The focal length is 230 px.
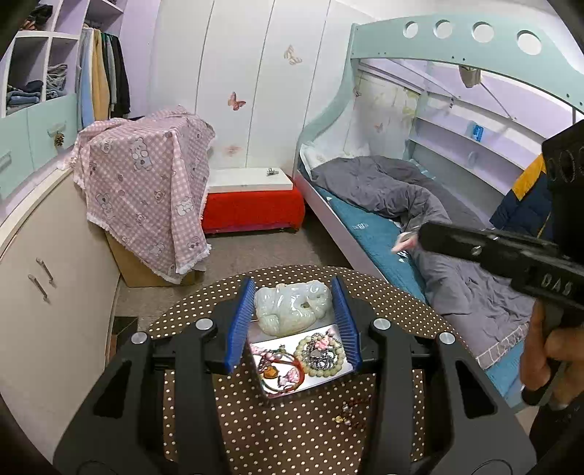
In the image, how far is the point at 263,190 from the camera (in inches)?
56.18

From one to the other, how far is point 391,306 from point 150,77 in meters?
1.649

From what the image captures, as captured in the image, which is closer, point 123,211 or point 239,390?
point 239,390

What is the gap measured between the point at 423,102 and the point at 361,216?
1487mm

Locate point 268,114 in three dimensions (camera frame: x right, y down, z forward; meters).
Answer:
(-0.173, -0.784, 1.444)

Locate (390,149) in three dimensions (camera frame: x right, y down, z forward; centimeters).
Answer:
(91.0, -71.6, 190.8)

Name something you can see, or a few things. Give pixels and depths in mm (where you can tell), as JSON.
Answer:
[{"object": "pink checked cloth", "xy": [146, 183], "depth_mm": 741}, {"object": "open jewelry box", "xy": [266, 393]}, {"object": "pale green jade carving", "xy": [292, 309], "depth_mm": 110}, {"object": "grey duvet", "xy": [402, 190], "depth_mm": 1106}, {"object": "cabinet", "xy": [44, 278]}, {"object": "red bead bracelet", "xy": [348, 410]}]

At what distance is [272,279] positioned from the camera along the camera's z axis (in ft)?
1.242

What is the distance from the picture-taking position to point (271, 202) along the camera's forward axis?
4.770 feet

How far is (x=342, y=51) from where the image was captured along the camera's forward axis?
1.279m

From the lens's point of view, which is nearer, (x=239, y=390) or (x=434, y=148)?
(x=239, y=390)

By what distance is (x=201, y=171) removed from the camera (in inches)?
46.82

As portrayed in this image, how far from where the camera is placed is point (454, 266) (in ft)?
2.292

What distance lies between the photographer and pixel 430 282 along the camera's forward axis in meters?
0.709

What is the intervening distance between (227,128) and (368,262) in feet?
4.043

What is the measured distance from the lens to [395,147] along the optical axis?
6.274ft

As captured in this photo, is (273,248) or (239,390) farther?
(273,248)

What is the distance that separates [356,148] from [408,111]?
69.5 cm
